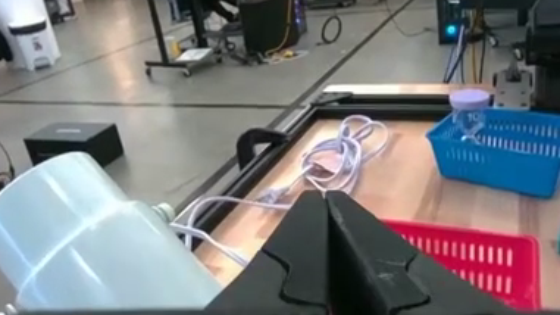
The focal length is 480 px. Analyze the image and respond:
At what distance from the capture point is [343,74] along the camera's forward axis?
142.38 inches

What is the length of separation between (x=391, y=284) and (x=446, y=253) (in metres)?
0.364

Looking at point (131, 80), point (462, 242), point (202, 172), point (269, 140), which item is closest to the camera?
point (462, 242)

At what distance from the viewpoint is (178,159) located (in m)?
2.756

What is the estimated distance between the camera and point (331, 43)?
454.6 cm

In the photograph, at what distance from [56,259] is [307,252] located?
0.256 meters

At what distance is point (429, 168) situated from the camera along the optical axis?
60.6 cm

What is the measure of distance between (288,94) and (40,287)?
321.9 centimetres

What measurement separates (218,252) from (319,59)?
379.7 cm

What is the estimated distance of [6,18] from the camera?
15.205 ft

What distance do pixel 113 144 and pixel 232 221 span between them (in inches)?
101.40

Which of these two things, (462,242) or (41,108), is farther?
(41,108)

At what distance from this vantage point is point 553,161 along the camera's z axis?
485 millimetres

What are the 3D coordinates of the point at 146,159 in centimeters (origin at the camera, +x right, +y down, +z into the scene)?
(-79.0, 0.9, 282.8)

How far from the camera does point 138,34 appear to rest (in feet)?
18.636

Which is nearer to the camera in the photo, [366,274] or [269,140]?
[366,274]

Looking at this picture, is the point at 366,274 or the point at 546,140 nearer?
the point at 366,274

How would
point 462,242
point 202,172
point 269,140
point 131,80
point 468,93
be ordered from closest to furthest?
point 462,242
point 468,93
point 269,140
point 202,172
point 131,80

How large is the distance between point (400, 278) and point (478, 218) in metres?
0.473

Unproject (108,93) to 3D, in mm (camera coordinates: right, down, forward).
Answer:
(-1533, -574, 4224)

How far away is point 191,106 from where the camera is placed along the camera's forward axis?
11.695 ft

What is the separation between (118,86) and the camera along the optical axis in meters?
4.379

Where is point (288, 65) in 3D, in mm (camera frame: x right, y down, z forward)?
(77, -809, 4134)
